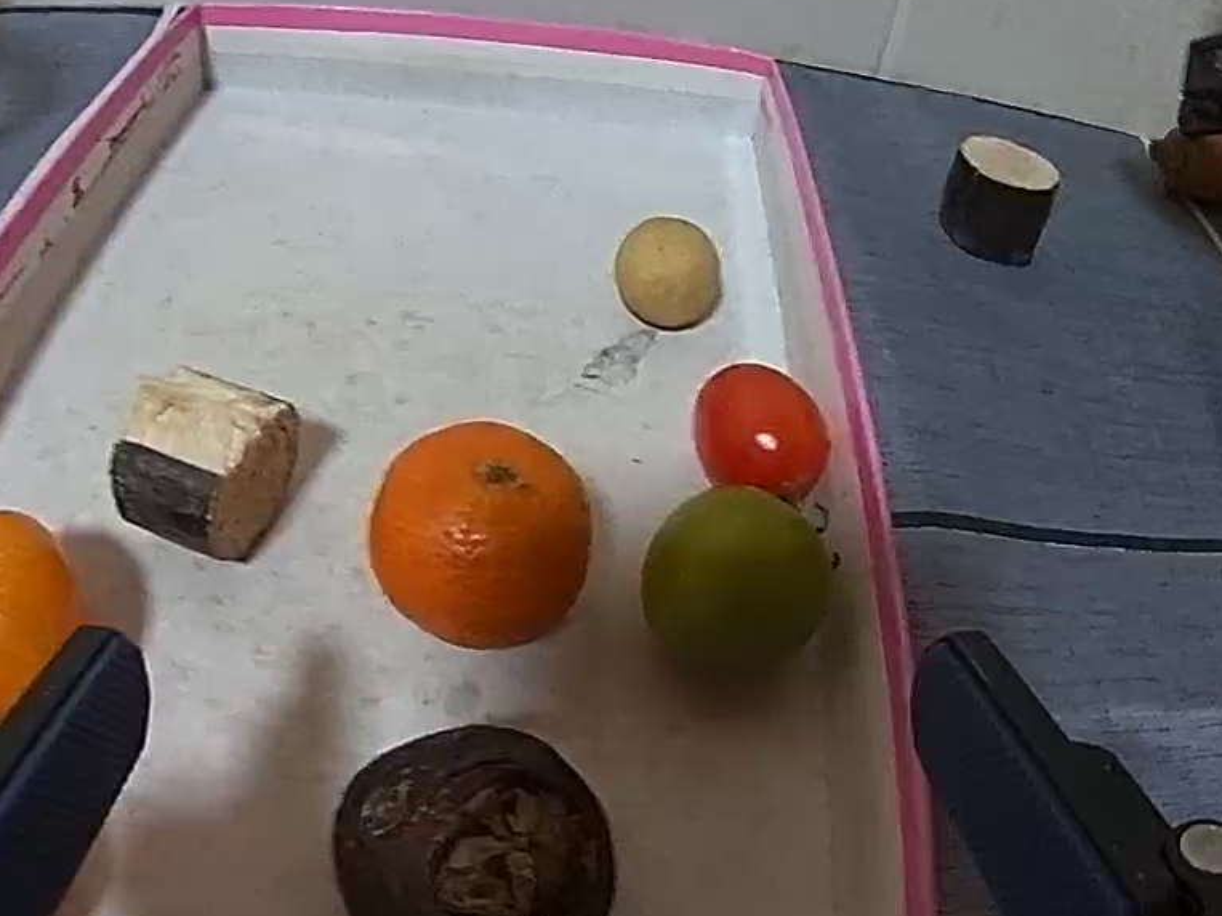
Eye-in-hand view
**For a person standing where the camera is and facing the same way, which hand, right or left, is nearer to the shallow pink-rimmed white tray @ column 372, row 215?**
Left

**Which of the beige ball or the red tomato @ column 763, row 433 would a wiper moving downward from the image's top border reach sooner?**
The beige ball

